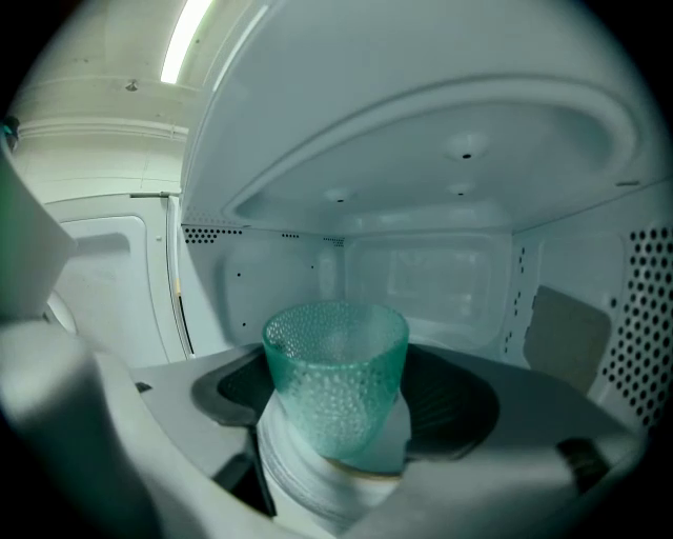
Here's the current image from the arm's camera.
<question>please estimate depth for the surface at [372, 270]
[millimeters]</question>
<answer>282 millimeters</answer>
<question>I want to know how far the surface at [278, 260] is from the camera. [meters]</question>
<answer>0.209 meters</answer>
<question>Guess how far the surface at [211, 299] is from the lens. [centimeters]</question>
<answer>13.4 centimeters</answer>
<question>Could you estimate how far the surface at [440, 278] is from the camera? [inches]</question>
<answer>8.7 inches</answer>
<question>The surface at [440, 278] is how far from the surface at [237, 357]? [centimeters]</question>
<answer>26.2 centimeters</answer>
